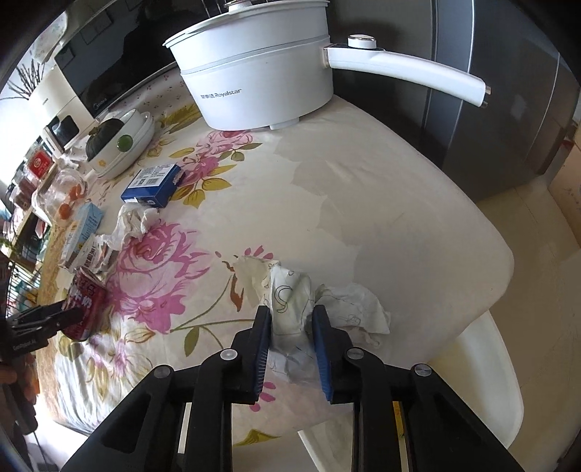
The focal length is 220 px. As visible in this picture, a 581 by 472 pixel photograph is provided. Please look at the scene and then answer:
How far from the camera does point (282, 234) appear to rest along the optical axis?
190mm

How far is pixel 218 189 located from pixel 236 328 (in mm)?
155

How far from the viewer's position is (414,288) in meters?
0.147

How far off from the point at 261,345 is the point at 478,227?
0.209 meters

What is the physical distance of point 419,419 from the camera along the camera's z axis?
47 millimetres

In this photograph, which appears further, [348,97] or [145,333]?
[348,97]

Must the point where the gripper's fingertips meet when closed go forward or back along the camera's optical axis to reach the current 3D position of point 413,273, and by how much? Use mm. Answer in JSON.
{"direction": "forward", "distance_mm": 23}

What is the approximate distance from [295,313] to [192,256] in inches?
5.13

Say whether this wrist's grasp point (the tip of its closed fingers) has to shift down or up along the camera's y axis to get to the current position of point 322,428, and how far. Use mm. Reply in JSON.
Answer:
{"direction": "down", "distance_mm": 81}

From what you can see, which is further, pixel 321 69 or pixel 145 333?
pixel 321 69

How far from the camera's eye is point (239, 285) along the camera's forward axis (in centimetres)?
17.5

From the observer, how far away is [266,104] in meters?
0.228

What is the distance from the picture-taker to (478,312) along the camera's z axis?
127mm

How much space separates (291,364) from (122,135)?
437mm

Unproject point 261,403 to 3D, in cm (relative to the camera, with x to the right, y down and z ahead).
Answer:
(-2.1, 10.3, 13.0)

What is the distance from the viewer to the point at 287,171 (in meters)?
0.225

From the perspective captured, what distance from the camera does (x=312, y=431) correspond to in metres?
0.118

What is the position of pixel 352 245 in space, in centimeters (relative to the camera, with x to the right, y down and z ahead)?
(4.8, -0.8, 17.3)

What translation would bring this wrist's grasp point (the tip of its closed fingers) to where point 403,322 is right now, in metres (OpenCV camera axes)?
(0.077, 0.010, 0.009)

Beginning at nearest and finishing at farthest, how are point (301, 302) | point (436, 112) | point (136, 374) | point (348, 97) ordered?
point (301, 302)
point (136, 374)
point (436, 112)
point (348, 97)

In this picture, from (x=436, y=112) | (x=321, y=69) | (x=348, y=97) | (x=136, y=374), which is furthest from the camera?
(x=348, y=97)

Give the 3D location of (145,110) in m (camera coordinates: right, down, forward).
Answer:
(-0.341, -0.337, 0.356)

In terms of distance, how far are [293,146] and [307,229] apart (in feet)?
0.407

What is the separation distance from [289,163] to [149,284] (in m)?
0.197

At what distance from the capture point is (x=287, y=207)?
20.3 centimetres

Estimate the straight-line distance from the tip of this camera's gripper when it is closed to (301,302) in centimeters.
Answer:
1.5

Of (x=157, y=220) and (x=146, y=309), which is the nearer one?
(x=146, y=309)
